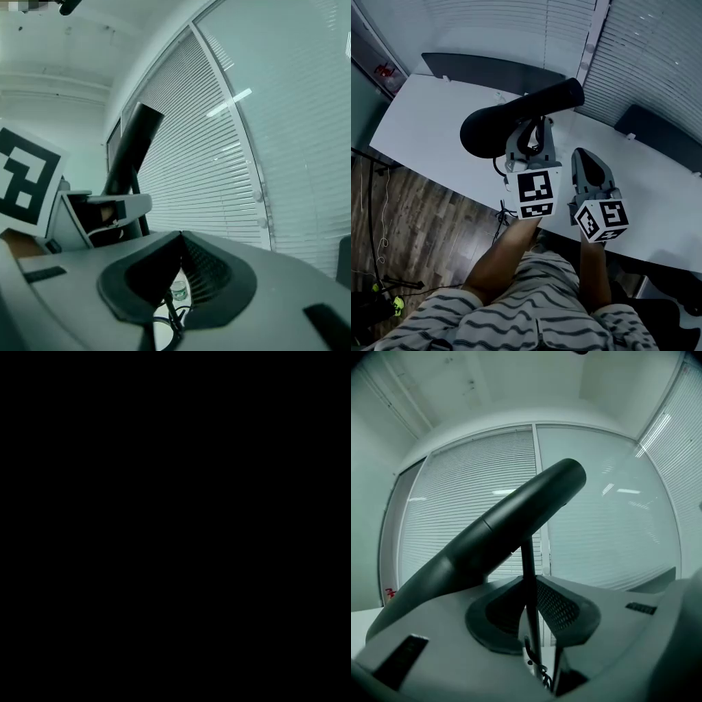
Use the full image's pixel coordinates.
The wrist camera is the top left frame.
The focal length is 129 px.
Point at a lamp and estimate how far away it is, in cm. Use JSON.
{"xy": [132, 151], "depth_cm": 17.9}
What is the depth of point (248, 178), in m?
0.456
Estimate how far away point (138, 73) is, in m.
1.158
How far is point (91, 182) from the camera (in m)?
1.849
